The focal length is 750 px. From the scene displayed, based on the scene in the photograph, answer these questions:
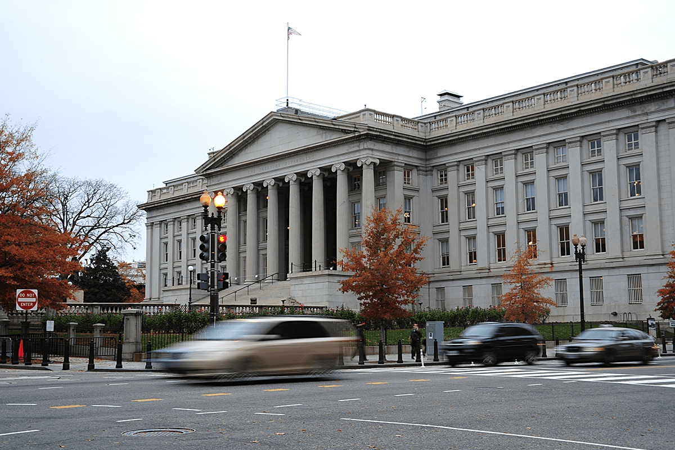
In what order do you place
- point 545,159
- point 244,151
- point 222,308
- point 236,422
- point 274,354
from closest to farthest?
point 236,422 → point 274,354 → point 222,308 → point 545,159 → point 244,151

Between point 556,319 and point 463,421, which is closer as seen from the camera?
point 463,421

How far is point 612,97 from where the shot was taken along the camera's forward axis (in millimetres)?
52281

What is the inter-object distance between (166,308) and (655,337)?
29.3 m

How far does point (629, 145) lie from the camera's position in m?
53.0

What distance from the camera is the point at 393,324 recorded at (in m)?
46.4

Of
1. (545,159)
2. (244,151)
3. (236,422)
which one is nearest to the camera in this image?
(236,422)

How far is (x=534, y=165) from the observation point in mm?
57719

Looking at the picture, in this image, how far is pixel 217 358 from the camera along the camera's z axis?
18.2m

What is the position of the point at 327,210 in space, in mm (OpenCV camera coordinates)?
(-1040, -1489, 75062)

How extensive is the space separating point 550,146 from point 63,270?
124 ft

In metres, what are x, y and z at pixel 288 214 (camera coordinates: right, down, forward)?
(-4.78, -1.08, 73.75)

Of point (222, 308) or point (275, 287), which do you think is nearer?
point (222, 308)

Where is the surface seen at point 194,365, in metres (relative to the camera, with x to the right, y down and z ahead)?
(-3.45, 3.41, 18.16)

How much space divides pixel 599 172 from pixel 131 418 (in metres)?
48.5

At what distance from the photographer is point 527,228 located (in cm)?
5794

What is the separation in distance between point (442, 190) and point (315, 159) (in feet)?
36.5

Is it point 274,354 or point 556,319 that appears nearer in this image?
point 274,354

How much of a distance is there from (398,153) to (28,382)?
4535 cm

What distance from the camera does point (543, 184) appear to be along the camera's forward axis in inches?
2232

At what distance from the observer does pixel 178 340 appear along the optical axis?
33.8m

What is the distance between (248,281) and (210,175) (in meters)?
13.2

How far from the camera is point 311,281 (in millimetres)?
56750
